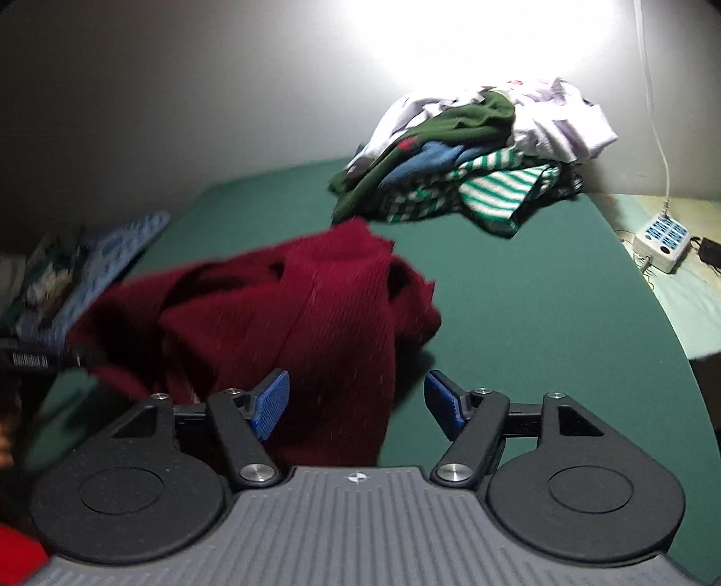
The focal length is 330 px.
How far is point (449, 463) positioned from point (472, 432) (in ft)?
0.050

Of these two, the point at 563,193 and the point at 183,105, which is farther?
the point at 183,105

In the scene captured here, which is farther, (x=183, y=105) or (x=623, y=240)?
(x=183, y=105)

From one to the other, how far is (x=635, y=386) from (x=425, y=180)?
0.347m

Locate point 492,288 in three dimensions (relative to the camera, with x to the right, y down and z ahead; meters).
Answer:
(0.144, -0.006, 0.335)

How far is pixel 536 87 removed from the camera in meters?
0.393

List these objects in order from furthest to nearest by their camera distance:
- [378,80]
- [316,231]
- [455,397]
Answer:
[378,80] → [316,231] → [455,397]

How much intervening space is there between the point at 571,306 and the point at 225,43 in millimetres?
767

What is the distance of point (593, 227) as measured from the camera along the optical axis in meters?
0.369

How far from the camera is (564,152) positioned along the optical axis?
374mm

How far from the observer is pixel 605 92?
46.7cm

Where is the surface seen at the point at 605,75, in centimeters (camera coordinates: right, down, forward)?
(52.3, -45.8, 44.2)

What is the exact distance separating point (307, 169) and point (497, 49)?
482 mm

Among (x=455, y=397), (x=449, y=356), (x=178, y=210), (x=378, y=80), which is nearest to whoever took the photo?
(x=455, y=397)

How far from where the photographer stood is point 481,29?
0.457 m

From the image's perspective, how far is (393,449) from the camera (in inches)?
9.24

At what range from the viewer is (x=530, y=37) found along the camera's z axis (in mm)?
441

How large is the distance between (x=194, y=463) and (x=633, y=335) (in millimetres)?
358

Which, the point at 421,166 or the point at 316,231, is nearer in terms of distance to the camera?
the point at 421,166

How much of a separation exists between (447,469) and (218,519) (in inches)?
1.75

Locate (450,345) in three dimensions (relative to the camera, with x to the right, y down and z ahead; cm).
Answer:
(8.6, 4.6, 29.6)

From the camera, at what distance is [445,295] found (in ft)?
1.119

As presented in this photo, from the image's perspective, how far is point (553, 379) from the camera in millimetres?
243
